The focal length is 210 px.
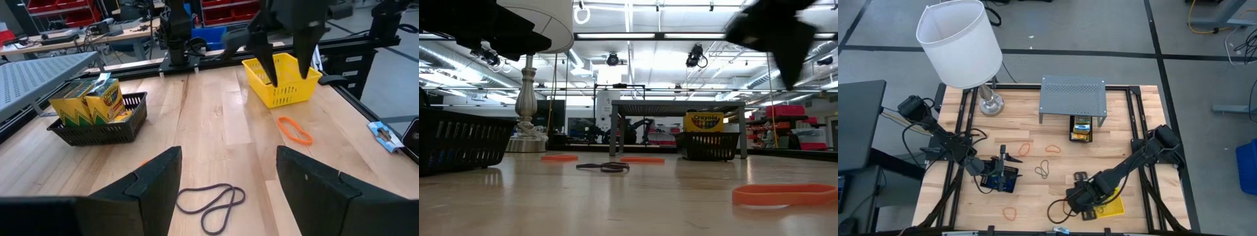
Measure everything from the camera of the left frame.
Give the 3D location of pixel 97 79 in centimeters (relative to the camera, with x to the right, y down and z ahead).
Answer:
(-20.9, -7.4, 38.7)

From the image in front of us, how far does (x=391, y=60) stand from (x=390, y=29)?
236.6 cm

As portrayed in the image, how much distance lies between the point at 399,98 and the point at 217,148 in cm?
212.8

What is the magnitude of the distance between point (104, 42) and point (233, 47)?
1756 millimetres

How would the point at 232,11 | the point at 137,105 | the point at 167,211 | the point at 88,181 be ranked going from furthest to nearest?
the point at 232,11 > the point at 137,105 > the point at 88,181 > the point at 167,211

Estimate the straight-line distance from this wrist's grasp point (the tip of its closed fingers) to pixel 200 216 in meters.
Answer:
0.171

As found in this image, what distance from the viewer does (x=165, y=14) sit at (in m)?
0.554

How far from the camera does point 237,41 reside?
0.282m

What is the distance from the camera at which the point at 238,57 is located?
2.113 ft

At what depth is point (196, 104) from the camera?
1.573 feet

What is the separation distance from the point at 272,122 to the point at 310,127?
63 millimetres

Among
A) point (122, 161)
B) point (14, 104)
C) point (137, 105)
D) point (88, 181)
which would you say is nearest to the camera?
point (14, 104)

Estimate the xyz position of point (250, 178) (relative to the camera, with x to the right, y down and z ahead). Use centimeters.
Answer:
(5.4, 7.9, 28.6)

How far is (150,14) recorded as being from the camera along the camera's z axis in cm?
219.2

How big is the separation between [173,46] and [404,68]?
2.644 meters

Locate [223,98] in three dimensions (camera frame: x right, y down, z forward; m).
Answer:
(0.028, -0.050, 0.483)

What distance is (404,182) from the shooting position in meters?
0.249

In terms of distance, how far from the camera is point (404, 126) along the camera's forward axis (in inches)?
58.37

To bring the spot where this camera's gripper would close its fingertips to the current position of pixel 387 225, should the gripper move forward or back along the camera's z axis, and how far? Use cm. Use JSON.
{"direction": "back", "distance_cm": 6.2}

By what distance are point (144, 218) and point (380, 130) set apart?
377mm

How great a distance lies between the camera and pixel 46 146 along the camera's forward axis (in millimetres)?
419

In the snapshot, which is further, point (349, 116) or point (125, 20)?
point (125, 20)

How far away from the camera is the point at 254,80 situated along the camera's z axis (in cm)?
45.2

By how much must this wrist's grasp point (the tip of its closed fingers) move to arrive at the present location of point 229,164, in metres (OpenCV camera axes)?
(0.018, 0.046, 0.203)

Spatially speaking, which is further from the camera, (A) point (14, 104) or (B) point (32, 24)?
(B) point (32, 24)

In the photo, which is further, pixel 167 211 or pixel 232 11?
pixel 232 11

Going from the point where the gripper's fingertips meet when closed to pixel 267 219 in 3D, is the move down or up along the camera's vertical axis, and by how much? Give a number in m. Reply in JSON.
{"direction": "down", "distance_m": 0.092}
